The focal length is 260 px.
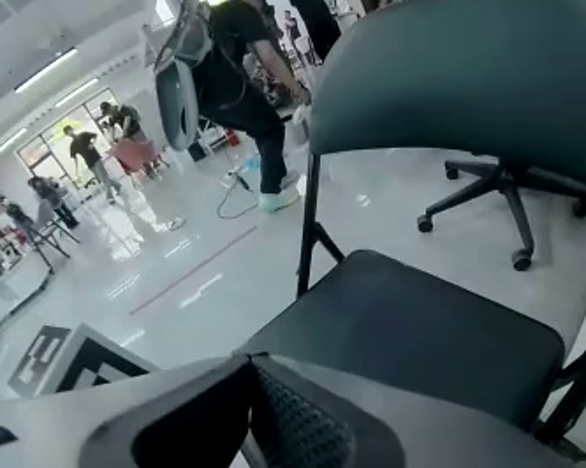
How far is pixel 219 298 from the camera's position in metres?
1.237

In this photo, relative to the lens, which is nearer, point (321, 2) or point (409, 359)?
point (409, 359)

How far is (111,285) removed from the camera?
66.31 inches

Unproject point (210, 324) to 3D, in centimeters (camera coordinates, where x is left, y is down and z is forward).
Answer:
(36.0, 40.9, 111.7)

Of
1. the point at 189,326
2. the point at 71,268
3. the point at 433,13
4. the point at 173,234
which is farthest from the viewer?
the point at 71,268

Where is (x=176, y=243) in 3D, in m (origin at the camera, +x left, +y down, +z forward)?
(0.846, 0.077, 1.823)

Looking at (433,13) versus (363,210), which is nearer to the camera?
(433,13)

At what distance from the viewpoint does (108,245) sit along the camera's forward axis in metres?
2.302

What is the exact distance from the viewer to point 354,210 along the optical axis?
1344 mm

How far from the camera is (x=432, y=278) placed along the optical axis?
426 mm

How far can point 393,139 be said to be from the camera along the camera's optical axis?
1.044 ft

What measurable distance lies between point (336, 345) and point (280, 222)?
3.915 feet

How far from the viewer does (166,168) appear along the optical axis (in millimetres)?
3656

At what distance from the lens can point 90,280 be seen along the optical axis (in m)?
1.864

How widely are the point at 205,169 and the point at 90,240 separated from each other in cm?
167.7

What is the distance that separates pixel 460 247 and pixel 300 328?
0.789 m

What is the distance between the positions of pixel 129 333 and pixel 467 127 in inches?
62.77
